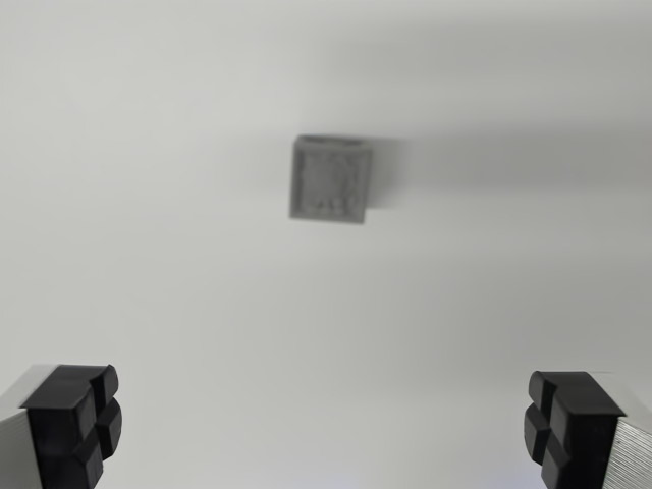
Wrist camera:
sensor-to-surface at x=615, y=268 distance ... 16.8 in
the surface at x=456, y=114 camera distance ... 15.5 in
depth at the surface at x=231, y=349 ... 17.8 in
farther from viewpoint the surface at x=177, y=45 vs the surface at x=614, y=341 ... the surface at x=614, y=341
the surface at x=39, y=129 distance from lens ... 15.7 in
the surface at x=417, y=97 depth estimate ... 15.4 in
